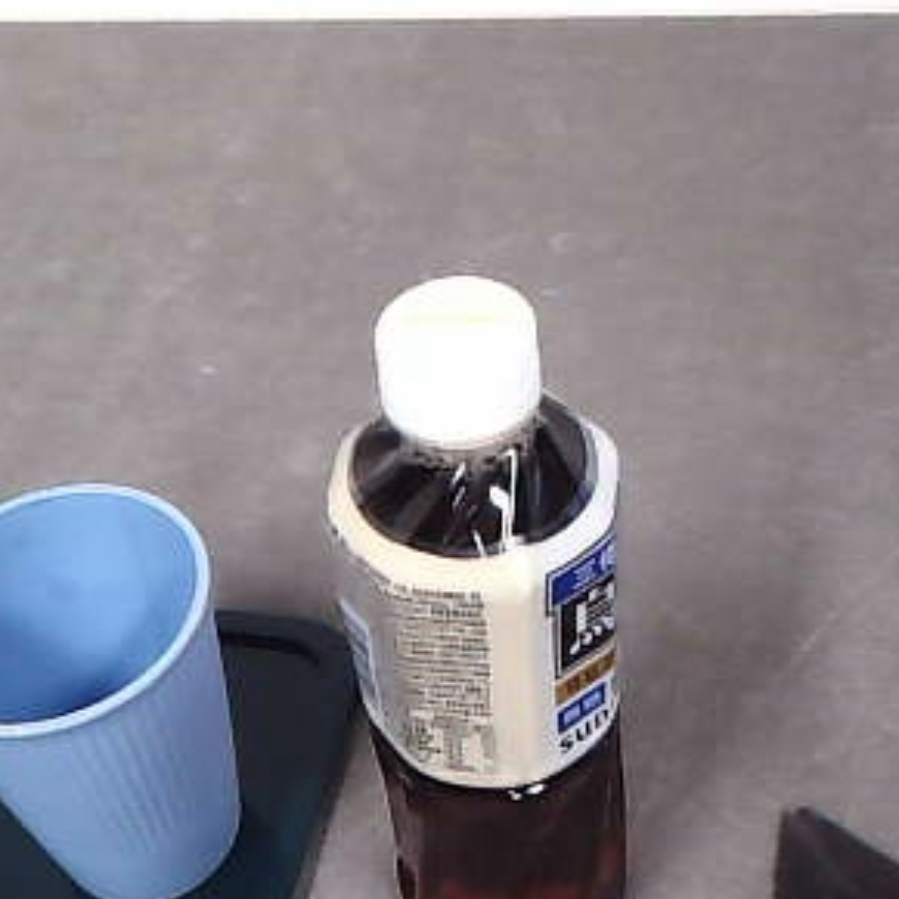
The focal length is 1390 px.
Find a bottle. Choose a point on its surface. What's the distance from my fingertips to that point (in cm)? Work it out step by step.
Where the fingertips would meet: pixel (355, 861), depth ≈ 12.3 cm
Bottle: pixel (475, 497), depth ≈ 26.6 cm
Ahead = object depth − fingertip depth = 26.6 − 12.3 = 14.3 cm
Right of the fingertips ≈ 2.4 cm
Down from the fingertips ≈ -3.5 cm
Total distance = √(ahead² + right² + down²) = √(14.3² + 2.4² + (-3.5)²) = 14.9 cm
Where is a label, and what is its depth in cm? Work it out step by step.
Location: (482, 652)
Edges: (342, 619), (615, 602)
Span in the image = √((615 − 342)² + (619 − 602)²) = 274 px
Actual span ≈ 5.8 cm
Distance = focal length × actual span / span in the image = 1390 × 5.8 / 274 = 29.4 cm
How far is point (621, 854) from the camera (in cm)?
37.5
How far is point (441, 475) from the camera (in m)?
0.268
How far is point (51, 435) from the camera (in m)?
0.558
